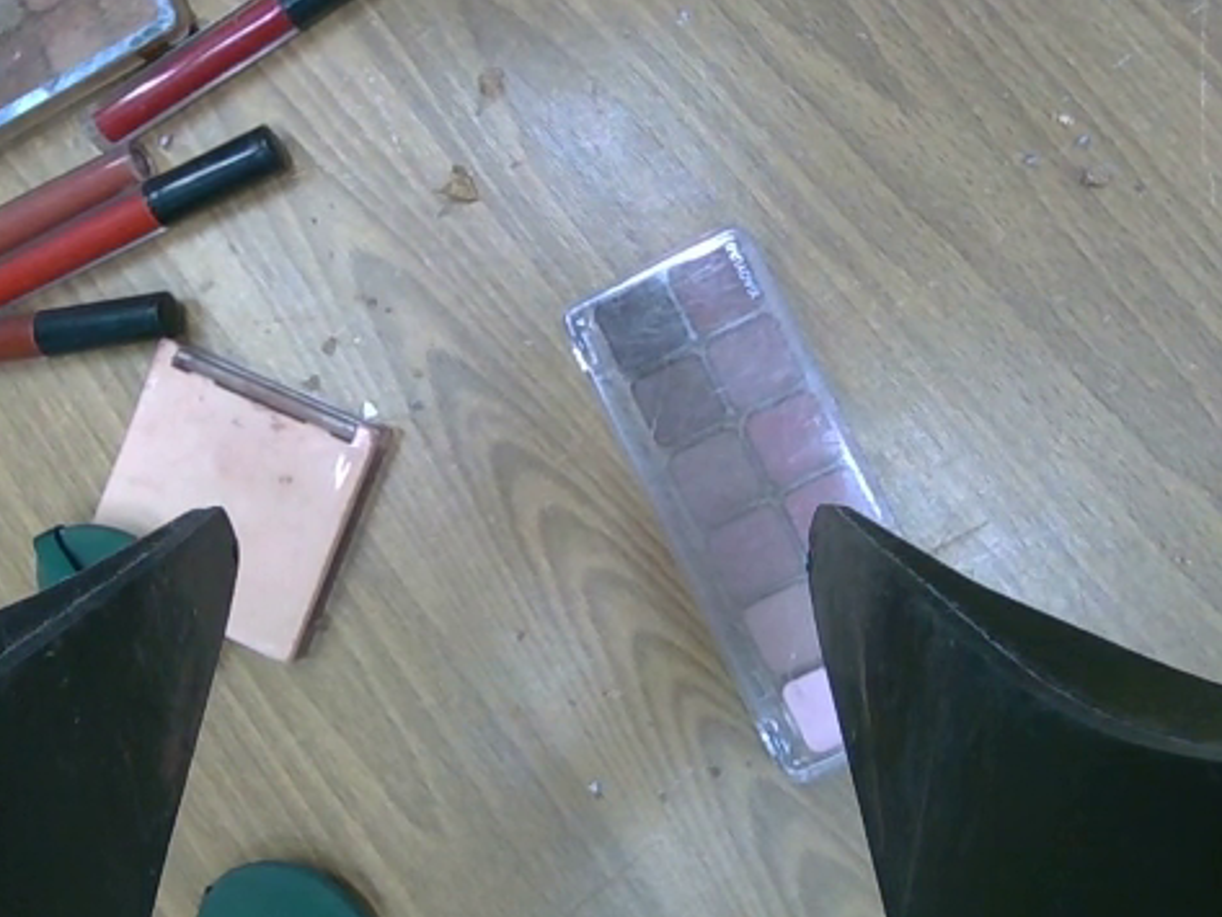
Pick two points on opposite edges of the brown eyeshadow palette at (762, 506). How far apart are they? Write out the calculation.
Real size ≈ 4.9 cm
Endpoints: (676, 548), (855, 462)
Size in pixels = √((855 − 676)² + (548 − 462)²) = 199 px
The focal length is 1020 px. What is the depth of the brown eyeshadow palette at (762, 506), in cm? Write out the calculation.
Depth = focal length × real size / size in pixels = 1020 × 4.9 / 199 = 25.1 cm
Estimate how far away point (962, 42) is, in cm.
25.2
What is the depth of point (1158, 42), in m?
0.24
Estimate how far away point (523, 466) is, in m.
0.27
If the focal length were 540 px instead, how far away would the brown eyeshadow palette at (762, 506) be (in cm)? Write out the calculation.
Depth = focal length × real size / size in pixels = 540 × 4.9 / 199 = 13.3 cm
